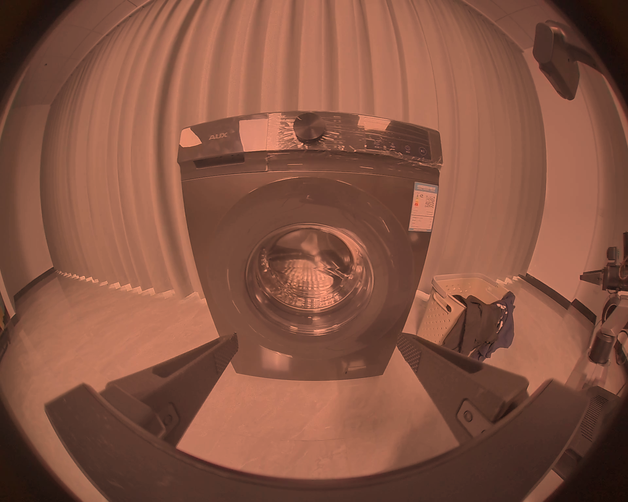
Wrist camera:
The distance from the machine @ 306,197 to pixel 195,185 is 254 millimeters.
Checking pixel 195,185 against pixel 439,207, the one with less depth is pixel 195,185.
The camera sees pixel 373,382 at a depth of 550 millimeters.
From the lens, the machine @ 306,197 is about 301 millimeters away.
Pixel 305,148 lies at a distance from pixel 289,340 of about 463 millimeters.
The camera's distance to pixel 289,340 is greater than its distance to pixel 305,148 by 147 millimeters.
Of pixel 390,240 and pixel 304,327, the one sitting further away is pixel 304,327.
